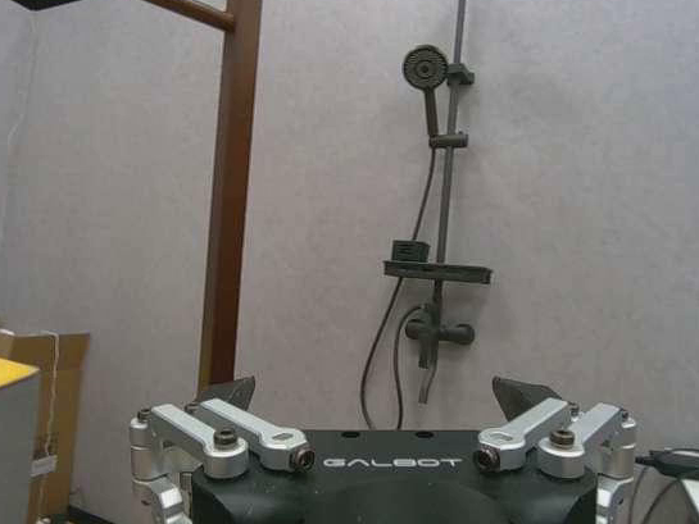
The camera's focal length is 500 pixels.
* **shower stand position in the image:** [444, 218]
